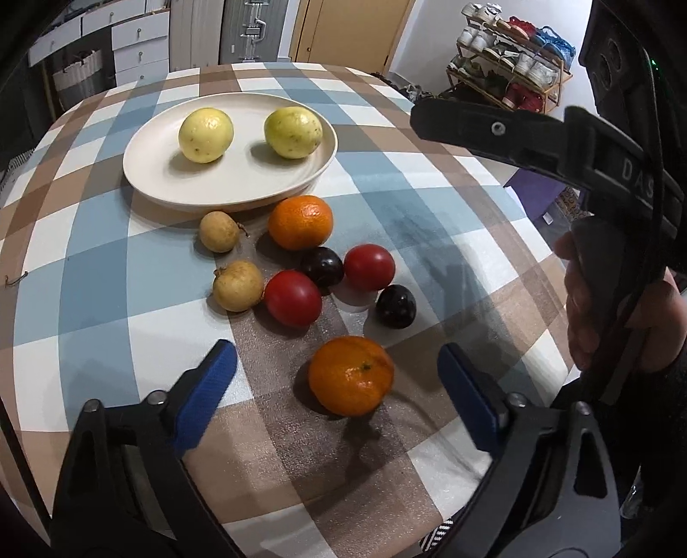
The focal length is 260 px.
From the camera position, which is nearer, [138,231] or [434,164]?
[138,231]

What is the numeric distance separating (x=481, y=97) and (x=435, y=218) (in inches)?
64.74

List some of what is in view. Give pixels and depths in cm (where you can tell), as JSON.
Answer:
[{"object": "shoe rack", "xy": [510, 72]}, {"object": "cream plate", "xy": [150, 171], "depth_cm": 17.8}]

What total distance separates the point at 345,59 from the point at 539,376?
2.810m

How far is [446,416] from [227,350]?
13.5 cm

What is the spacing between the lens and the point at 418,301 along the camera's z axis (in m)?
0.180

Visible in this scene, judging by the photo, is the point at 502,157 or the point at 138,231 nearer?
the point at 502,157

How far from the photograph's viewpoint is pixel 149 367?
0.370 ft

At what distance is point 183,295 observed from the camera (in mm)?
141

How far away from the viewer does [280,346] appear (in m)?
0.141

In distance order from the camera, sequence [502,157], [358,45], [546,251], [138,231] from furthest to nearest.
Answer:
[358,45], [546,251], [138,231], [502,157]

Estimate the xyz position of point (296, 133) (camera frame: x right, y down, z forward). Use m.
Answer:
(-0.034, -0.115, 0.203)

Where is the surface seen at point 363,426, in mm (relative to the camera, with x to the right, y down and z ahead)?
(15, 87, 126)

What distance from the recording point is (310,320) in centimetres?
13.6

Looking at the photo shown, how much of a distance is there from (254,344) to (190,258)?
0.072m

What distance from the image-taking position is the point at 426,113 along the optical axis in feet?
0.286

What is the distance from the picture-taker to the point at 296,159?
0.228 metres

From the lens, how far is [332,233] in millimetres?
194
